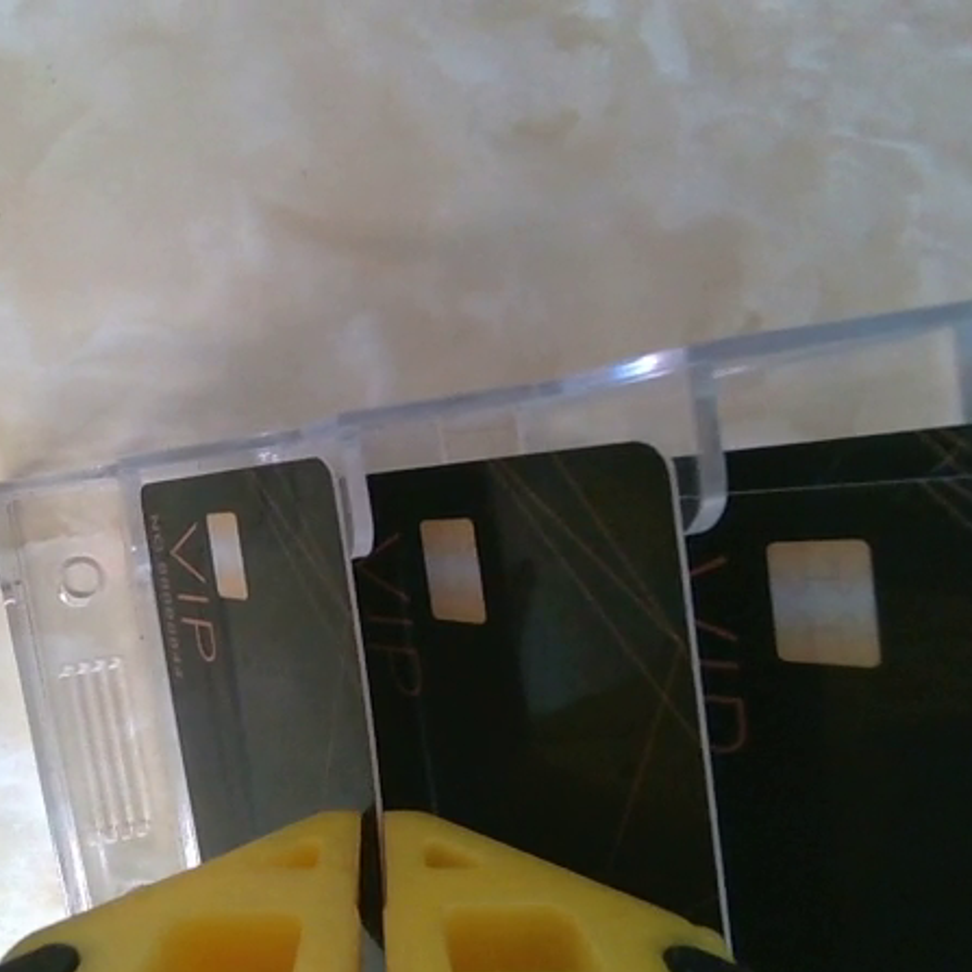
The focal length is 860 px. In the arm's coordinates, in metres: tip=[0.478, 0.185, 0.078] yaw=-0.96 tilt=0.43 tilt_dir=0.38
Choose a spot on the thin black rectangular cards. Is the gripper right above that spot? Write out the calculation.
Thin black rectangular cards: at (533, 651)
Going straight down, the gripper lands at: (335, 708)
Gap right in the picture ≈ 0.017 m
Gap up in the picture ≈ 0.022 m
Picture right, in the arm's axes = (cos(yaw), sin(yaw)) = (cos(-0.96), sin(-0.96)) = (0.574, -0.819)
Picture up, in the arm's axes = (-sin(yaw), cos(yaw)) = (0.819, 0.574)
Move = gap right * picture right + gap up * picture up = 0.017 * (0.574, -0.819) + 0.022 * (0.819, 0.574) = (0.028, -0.001) m
Goal = tip + move = (0.478, 0.185) + (0.028, -0.001) = (0.506, 0.184) m
Length of the move = sqrt(0.028^2 + (-0.001)^2) = 0.028 m
Lined up (within 0.02 m)? 0.028 >= 0.02, so no
